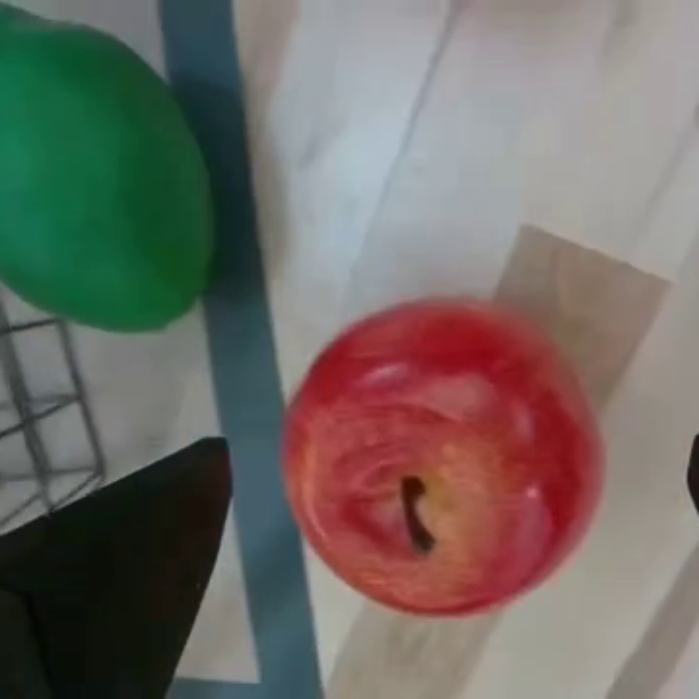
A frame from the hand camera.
If the red apple at (x=441, y=457) were pushed sideways until it fit snugly against the green lime at (x=68, y=166), which way would it travel in the photo, right or left?
Answer: Left
In this photo, which edge of the red apple at (x=441, y=457) faces toward the green lime at (x=68, y=166): left or right?
Answer: Left
